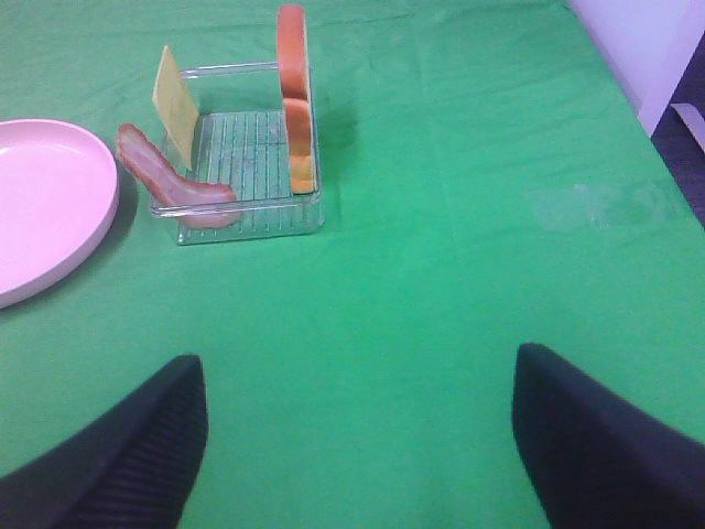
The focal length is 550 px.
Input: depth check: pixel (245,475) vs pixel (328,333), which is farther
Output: pixel (328,333)
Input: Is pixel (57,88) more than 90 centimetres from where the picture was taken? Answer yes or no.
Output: no
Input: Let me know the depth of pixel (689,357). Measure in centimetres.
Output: 38.0 centimetres
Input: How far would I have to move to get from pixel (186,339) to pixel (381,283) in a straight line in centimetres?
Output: 15.0 centimetres
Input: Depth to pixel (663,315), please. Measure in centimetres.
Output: 40.2 centimetres
